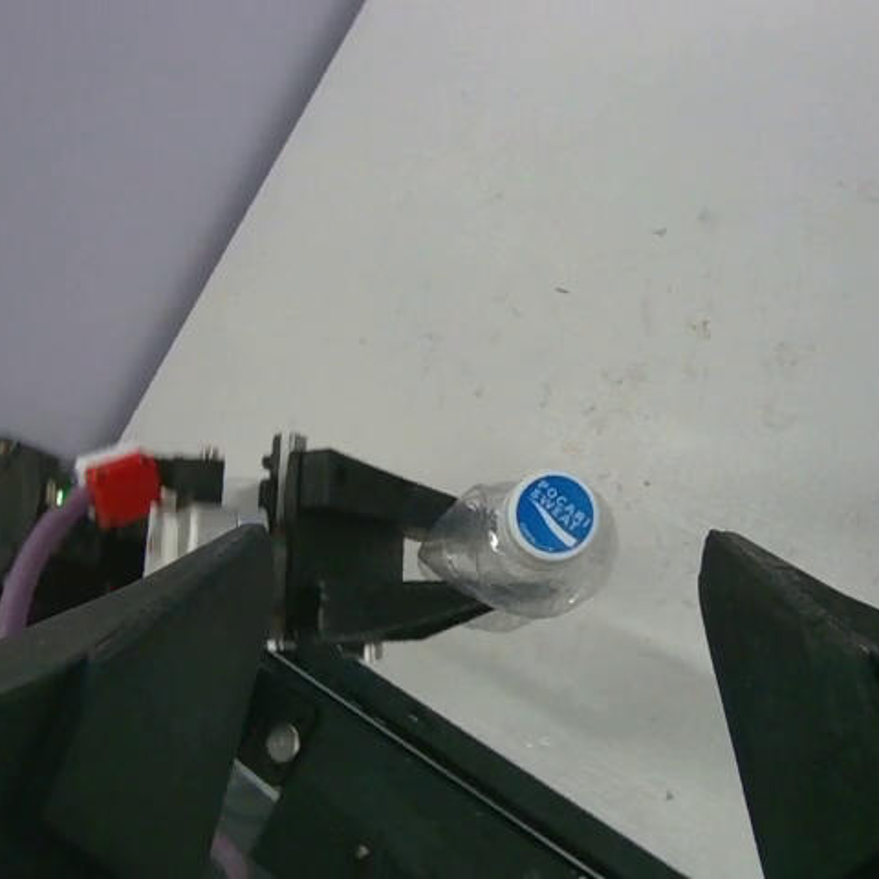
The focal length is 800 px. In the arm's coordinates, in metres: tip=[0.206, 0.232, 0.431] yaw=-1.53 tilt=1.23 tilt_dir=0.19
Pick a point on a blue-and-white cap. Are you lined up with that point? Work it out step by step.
Blue-and-white cap: pixel (552, 508)
Spot straight below the gripper: (742, 662)
Error right in the picture ≈ -0.017 m
Error up in the picture ≈ 0.028 m
Picture right, in the arm's axes = (cos(yaw), sin(yaw)) = (cos(-1.53), sin(-1.53)) = (0.041, -0.999)
Picture up, in the arm's axes = (-sin(yaw), cos(yaw)) = (0.999, 0.041)
Move = error right * picture right + error up * picture up = -0.017 * (0.041, -0.999) + 0.028 * (0.999, 0.041) = (0.027, 0.018) m
New position = tip + move = (0.206, 0.232) + (0.027, 0.018) = (0.233, 0.250) m
Distance to move = sqrt(0.027^2 + 0.018^2) = 0.032 m
Lined up (within 0.02 m)? 0.032 >= 0.02, so no
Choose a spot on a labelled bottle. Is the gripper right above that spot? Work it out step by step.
Labelled bottle: pixel (519, 544)
Spot straight below the gripper: (742, 662)
Error right in the picture ≈ -0.027 m
Error up in the picture ≈ 0.017 m
Picture right, in the arm's axes = (cos(yaw), sin(yaw)) = (cos(-1.53), sin(-1.53)) = (0.041, -0.999)
Picture up, in the arm's axes = (-sin(yaw), cos(yaw)) = (0.999, 0.041)
Move = error right * picture right + error up * picture up = -0.027 * (0.041, -0.999) + 0.017 * (0.999, 0.041) = (0.016, 0.028) m
New position = tip + move = (0.206, 0.232) + (0.016, 0.028) = (0.222, 0.260) m
Distance to move = sqrt(0.016^2 + 0.028^2) = 0.032 m
Lined up (within 0.02 m)? 0.032 >= 0.02, so no
